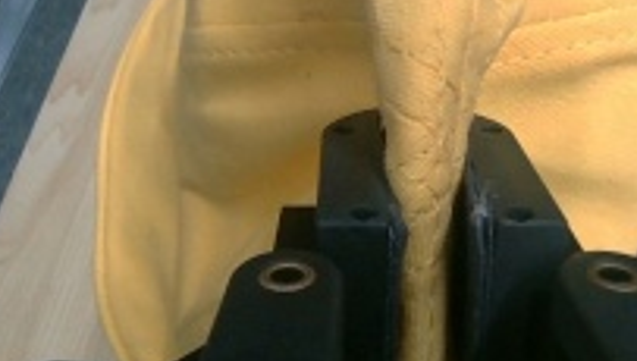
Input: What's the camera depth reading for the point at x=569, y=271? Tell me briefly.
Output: The z-distance from the camera to the point at x=569, y=271 is 7.5 centimetres.
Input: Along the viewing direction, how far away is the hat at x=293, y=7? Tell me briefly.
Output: The hat at x=293, y=7 appears at a camera distance of 13.0 centimetres.
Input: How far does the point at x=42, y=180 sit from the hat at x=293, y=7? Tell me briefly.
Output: Measured in 3D, the distance from the hat at x=293, y=7 to the point at x=42, y=180 is 40.9 centimetres.
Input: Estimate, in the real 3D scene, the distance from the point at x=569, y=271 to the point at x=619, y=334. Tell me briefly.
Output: From the point at x=569, y=271 to the point at x=619, y=334 it is 1.2 centimetres.
